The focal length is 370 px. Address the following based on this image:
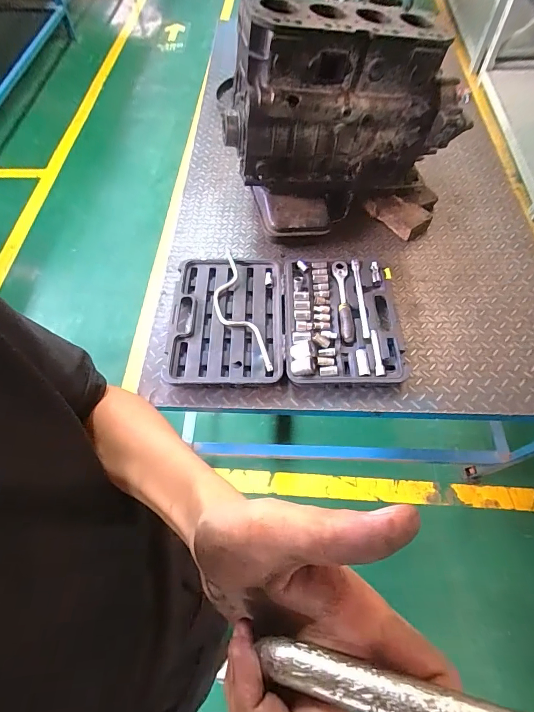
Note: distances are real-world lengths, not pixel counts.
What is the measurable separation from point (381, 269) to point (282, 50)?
536 millimetres

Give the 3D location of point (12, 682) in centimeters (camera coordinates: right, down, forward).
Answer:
(-14.8, 19.0, 21.7)

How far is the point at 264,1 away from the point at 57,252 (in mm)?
1772

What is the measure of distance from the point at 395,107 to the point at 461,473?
1.241 metres

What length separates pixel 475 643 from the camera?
119.2 centimetres

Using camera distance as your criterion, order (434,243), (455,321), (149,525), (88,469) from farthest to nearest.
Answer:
(434,243), (455,321), (149,525), (88,469)

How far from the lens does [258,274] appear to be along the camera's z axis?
1027 millimetres

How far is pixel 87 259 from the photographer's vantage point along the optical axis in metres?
2.100

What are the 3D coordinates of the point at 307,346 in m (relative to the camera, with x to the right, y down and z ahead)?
(0.095, -0.023, 0.883)

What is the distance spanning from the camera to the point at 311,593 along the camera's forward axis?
15.1 centimetres

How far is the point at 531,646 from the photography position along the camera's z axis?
1205 millimetres

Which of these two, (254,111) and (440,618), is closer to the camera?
(254,111)

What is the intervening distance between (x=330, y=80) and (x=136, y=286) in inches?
60.63

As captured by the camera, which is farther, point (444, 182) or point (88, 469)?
point (444, 182)

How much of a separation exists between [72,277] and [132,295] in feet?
1.110

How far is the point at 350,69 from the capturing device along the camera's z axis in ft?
2.699

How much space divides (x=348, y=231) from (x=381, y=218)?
11.0 centimetres

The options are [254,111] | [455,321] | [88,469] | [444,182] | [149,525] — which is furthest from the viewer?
[444,182]

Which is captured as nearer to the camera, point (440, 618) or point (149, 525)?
point (149, 525)

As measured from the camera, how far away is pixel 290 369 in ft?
2.812

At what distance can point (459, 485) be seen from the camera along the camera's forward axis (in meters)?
1.412

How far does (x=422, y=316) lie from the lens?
0.966m

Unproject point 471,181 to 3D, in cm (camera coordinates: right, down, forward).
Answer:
(65.9, -56.1, 120.3)
